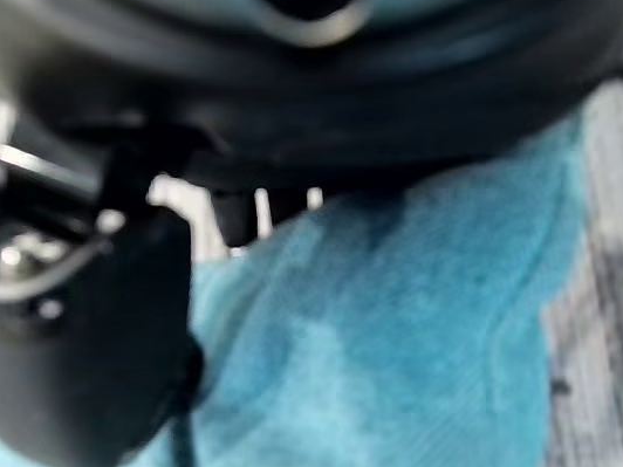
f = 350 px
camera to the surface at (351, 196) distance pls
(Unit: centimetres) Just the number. 10.4
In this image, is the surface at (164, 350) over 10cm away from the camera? No.
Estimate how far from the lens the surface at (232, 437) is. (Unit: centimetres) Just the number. 10.4
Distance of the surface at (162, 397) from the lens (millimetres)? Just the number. 80
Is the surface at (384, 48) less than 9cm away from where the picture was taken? Yes.
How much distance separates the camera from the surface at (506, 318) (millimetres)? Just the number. 95
